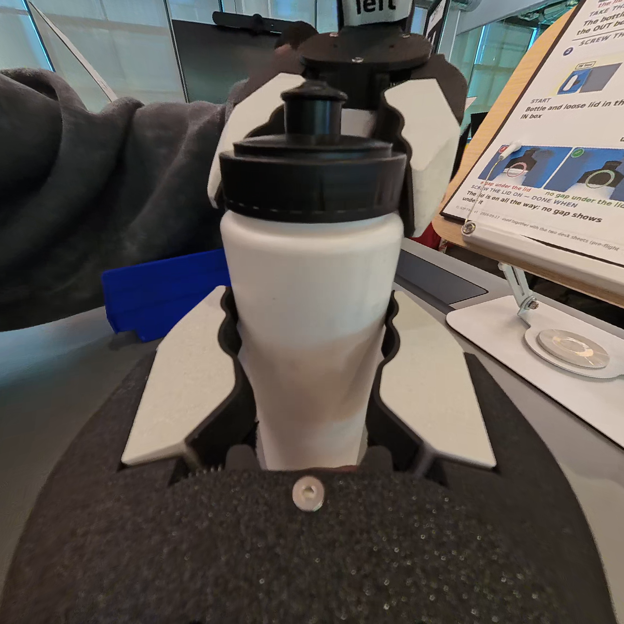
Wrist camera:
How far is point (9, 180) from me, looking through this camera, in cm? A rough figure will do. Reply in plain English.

Point (9, 180) has a depth from the camera of 21 centimetres.

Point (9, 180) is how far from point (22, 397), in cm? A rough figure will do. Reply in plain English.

As the crow flies, point (22, 397) to point (9, 180) is 20 centimetres.

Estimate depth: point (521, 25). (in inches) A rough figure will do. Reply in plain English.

The depth of point (521, 25) is 189 inches.

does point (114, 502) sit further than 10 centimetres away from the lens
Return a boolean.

false

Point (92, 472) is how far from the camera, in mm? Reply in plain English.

Point (92, 472) has a depth from the camera of 55 millimetres.

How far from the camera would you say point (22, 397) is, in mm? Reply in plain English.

Seen from the camera, point (22, 397) lies at a depth of 254 millimetres.

